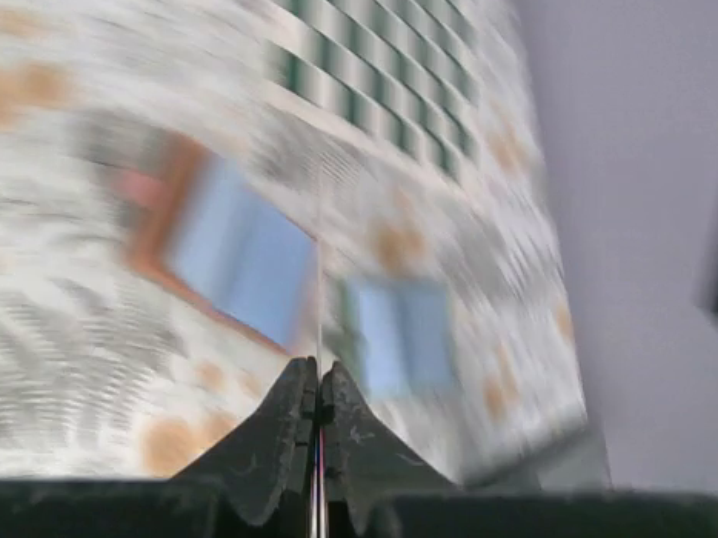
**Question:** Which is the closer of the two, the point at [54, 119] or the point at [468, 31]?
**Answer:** the point at [54, 119]

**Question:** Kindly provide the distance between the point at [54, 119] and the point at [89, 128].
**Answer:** ~23 millimetres

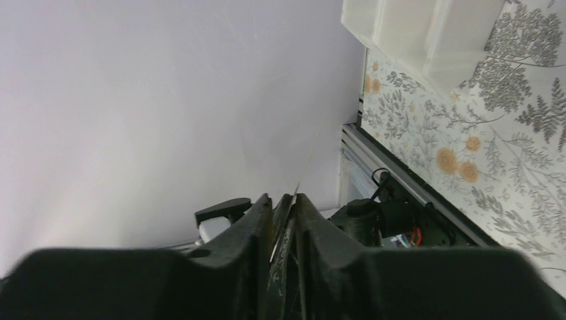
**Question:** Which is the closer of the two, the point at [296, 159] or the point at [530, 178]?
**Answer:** the point at [530, 178]

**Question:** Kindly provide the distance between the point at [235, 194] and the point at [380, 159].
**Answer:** ~395 millimetres

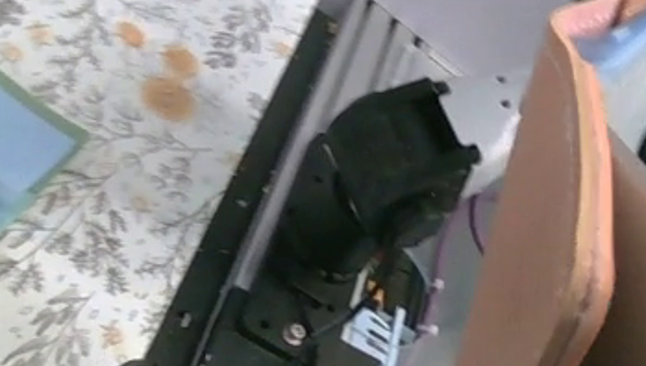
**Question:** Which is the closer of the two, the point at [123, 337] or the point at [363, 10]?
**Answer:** the point at [123, 337]

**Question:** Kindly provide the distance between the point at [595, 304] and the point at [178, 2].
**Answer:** ~601 millimetres

